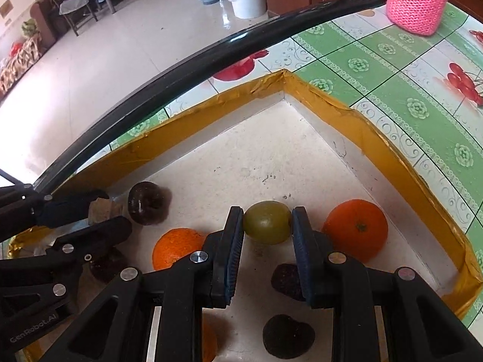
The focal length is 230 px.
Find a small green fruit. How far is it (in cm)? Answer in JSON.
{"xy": [266, 222], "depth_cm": 11.3}
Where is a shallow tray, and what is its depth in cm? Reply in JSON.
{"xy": [377, 144], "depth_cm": 10.8}
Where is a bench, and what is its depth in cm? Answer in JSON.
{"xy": [436, 113], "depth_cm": 15.9}
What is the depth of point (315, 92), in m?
0.132
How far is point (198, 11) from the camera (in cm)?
175.1
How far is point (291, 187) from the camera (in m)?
0.141
